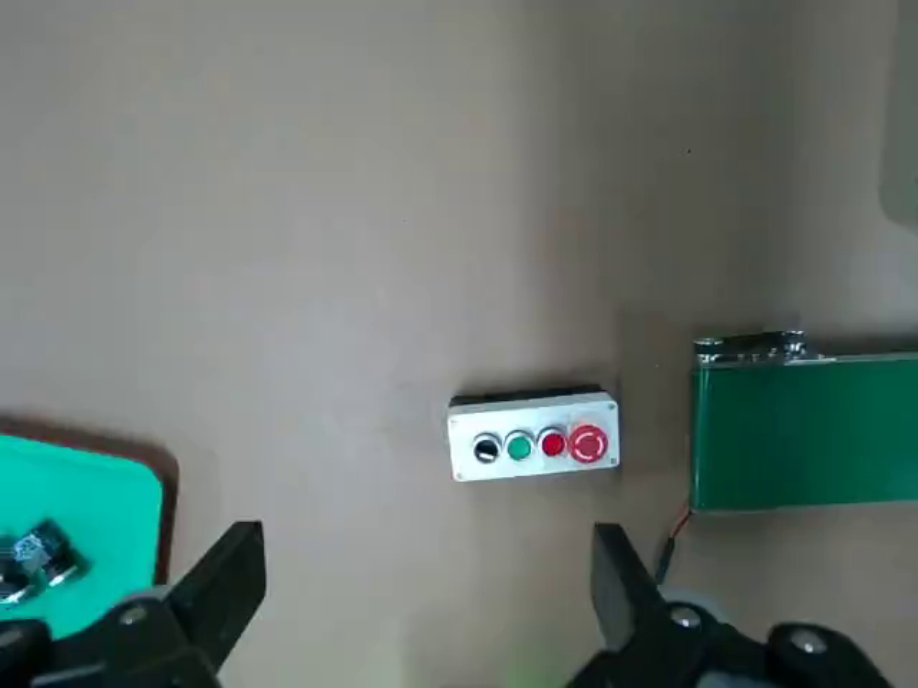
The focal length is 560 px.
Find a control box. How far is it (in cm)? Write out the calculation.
Pixel: (552, 430)
Endpoints: (450, 440), (617, 426)
Apparent size = √((617 − 450)² + (440 − 426)²) = 168 px
True size ≈ 16.7 cm
Distance = focal length × true size ÷ apparent size = 560 × 16.7 ÷ 168 = 55.7 cm
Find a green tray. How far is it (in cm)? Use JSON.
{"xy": [103, 498], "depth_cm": 64.4}
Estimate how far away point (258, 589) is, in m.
0.139
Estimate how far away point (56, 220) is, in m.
0.589
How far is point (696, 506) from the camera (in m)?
0.578
